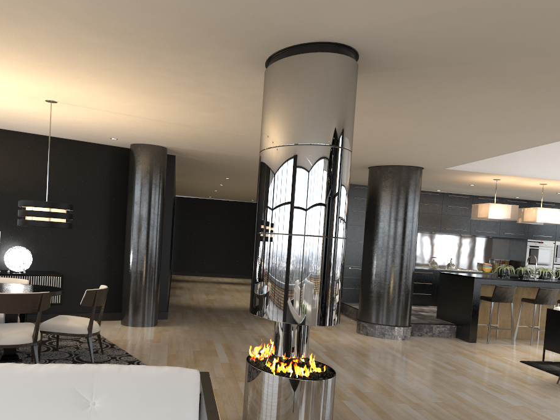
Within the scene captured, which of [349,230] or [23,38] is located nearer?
[23,38]

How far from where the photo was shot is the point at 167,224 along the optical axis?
906 cm

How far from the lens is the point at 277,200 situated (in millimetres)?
3720

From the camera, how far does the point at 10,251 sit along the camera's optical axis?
7321 millimetres

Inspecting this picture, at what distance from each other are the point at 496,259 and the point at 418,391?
8.27m

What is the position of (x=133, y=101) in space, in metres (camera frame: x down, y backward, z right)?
(-1.08, -5.63, -1.47)

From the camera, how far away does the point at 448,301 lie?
9.40 m

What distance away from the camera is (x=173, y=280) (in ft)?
54.9

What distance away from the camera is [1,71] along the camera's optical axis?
191 inches

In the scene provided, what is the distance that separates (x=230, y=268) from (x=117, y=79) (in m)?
14.7

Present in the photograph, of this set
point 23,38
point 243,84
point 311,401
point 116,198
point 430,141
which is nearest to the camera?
point 311,401

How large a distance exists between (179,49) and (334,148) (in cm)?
133

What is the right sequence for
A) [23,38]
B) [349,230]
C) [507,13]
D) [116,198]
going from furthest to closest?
[349,230] > [116,198] > [23,38] > [507,13]

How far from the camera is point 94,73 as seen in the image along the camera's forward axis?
4717 millimetres

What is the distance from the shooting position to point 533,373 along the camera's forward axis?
6591 mm

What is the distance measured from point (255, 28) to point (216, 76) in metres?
1.13

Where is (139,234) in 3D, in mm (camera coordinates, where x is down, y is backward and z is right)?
(363, -8140, -2100)

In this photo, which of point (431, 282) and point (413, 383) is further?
point (431, 282)

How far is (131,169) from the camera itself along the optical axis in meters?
8.29

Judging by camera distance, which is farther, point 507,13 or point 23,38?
point 23,38

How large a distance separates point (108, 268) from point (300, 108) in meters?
5.83

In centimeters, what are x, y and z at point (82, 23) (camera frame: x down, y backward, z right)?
(-118, -362, -125)

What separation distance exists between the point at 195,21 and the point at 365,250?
6.01m
